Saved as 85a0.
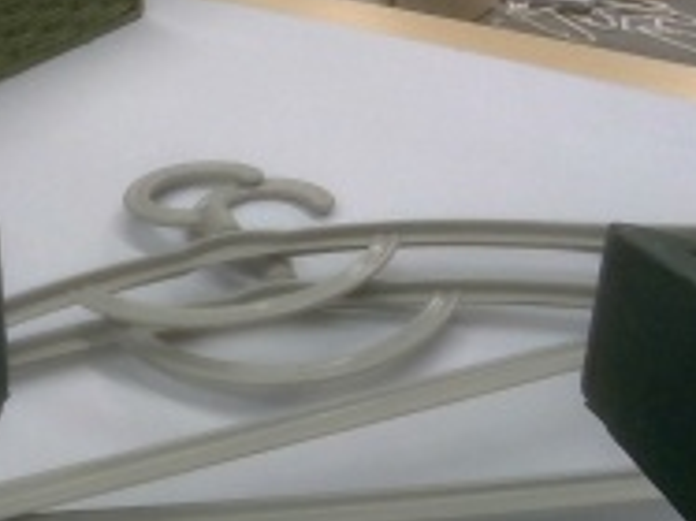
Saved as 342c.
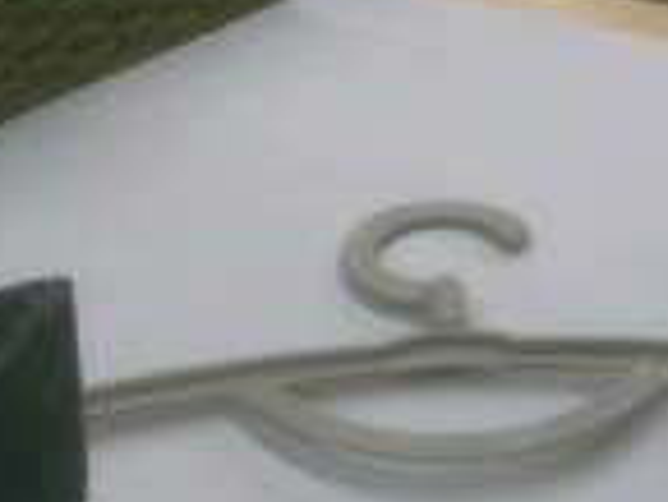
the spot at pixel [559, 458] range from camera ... 26.3 cm
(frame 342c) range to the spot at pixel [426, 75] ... 46.1 cm
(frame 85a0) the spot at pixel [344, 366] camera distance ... 27.6 cm
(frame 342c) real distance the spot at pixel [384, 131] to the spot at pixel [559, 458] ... 19.2 cm
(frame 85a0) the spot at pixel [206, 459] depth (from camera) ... 24.4 cm
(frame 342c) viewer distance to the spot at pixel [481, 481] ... 25.8 cm
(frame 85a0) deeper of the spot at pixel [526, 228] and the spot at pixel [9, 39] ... The spot at pixel [9, 39]
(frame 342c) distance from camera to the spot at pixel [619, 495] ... 25.0 cm
